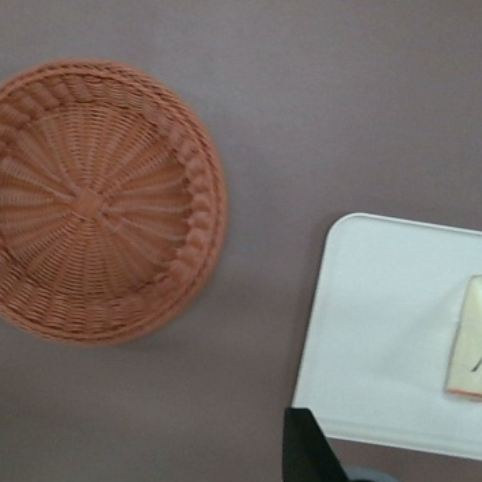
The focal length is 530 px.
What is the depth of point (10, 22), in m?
0.56
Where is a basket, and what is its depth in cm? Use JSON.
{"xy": [84, 185], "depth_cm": 57.4}
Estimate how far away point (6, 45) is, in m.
0.57
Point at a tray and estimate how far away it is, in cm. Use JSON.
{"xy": [393, 276], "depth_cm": 59.1}
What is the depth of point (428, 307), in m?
0.59
